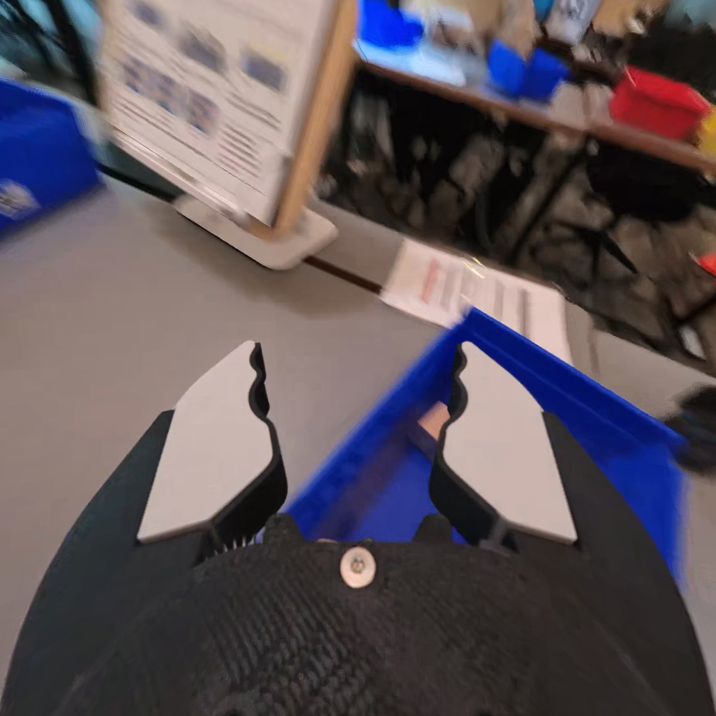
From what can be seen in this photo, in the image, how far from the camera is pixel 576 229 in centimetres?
198.0

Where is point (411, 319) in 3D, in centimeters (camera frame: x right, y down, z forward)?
(7.7, -5.6, 43.4)

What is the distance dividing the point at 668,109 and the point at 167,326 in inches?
68.00

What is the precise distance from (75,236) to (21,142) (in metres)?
0.114

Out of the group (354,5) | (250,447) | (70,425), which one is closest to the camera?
(250,447)

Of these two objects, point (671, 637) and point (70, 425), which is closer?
point (671, 637)

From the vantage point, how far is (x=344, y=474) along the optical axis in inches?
9.34

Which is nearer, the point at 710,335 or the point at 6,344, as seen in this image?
the point at 6,344

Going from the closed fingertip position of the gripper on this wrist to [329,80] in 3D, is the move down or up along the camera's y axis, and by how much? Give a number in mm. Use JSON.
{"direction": "up", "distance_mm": 240}

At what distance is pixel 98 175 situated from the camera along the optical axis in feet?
1.573

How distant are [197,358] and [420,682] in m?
0.360

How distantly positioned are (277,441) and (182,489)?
0.022 metres

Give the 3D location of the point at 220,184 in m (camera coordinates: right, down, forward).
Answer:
(-0.157, -0.199, 0.345)

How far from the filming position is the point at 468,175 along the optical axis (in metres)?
2.537

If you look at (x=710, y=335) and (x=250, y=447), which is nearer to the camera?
(x=250, y=447)

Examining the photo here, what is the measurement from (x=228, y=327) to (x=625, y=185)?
2103 millimetres

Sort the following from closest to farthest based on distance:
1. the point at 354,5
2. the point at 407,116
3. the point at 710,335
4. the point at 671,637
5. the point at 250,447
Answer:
1. the point at 671,637
2. the point at 250,447
3. the point at 354,5
4. the point at 407,116
5. the point at 710,335

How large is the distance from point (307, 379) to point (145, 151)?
0.342 meters

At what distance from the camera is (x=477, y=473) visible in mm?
70

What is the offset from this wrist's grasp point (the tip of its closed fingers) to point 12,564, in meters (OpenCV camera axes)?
(-0.253, 0.158, 0.075)

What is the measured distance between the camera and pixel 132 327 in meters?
0.351

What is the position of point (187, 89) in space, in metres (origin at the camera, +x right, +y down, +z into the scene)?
(-0.188, -0.297, 0.332)

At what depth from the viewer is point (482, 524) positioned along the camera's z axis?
0.065 metres

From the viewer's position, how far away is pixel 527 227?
5.699 ft

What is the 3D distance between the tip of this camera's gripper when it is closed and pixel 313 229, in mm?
432

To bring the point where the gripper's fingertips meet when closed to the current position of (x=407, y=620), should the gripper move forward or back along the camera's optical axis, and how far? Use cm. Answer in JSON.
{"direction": "back", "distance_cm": 10.1}

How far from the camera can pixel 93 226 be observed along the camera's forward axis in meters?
0.436
